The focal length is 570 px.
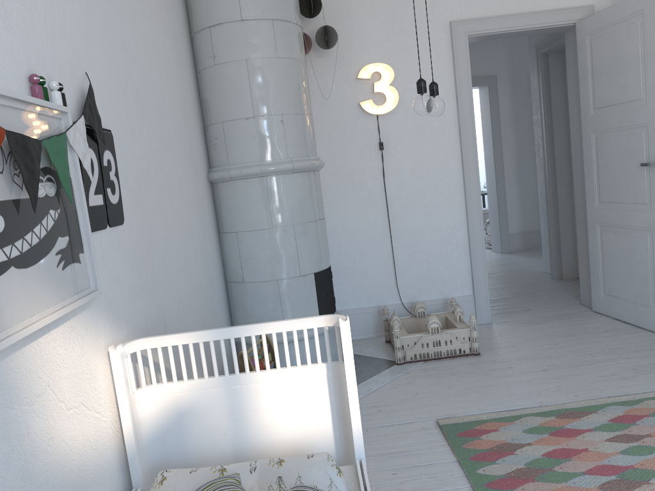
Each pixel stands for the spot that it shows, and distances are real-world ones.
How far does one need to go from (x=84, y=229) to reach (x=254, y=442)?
31.3 inches

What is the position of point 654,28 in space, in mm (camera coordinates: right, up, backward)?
(1865, 1267, -3240)

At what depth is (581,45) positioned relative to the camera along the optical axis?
3.90 m

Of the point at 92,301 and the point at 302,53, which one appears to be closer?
the point at 92,301

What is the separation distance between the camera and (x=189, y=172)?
300 cm

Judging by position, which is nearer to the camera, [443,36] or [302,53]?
[302,53]

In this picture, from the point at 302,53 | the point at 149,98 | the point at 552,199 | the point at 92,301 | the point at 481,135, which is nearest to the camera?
the point at 92,301

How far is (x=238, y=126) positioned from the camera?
3.35 meters

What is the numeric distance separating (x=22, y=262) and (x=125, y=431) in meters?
0.64

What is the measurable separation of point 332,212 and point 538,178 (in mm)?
2573

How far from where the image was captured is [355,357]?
12.4 feet

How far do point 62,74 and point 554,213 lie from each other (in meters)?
4.68

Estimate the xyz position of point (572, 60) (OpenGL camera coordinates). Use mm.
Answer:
(1770, 1370, -4092)

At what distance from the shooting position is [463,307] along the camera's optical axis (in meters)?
4.20

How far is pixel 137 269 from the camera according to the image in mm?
1940

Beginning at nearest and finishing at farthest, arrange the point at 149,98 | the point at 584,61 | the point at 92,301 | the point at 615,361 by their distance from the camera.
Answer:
the point at 92,301 → the point at 149,98 → the point at 615,361 → the point at 584,61

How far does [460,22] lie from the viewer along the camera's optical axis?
12.8 ft

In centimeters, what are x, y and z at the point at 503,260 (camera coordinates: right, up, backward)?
(205, -12, -662)

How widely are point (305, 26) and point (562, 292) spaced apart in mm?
3020

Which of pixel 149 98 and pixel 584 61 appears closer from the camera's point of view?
pixel 149 98

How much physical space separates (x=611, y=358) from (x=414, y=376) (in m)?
1.12

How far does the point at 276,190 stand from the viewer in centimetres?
340

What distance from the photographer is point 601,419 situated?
2.52 m
